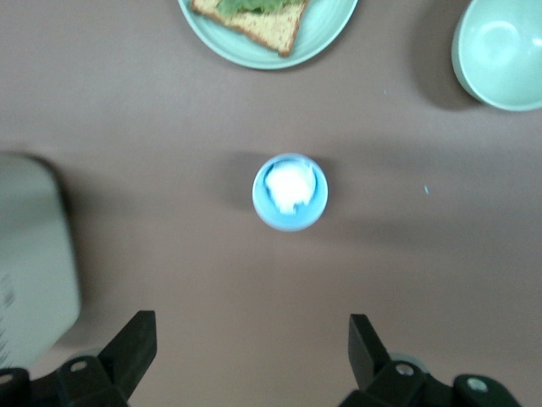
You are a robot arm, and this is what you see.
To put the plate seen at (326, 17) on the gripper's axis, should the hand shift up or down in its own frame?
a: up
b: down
a
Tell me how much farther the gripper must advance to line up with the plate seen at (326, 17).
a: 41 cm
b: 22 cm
b
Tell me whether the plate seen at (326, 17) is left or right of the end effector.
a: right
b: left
a
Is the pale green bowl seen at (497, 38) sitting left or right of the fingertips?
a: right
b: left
a
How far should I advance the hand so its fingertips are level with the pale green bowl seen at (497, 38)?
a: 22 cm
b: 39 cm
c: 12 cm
a
